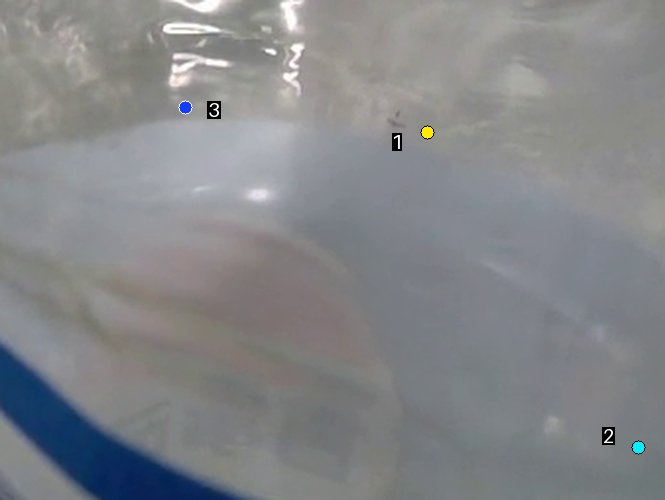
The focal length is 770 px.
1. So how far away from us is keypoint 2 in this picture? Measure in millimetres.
264 millimetres
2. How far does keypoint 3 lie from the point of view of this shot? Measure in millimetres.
279 millimetres
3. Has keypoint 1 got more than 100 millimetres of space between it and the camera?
yes
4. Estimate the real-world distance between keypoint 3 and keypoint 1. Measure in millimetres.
92 millimetres
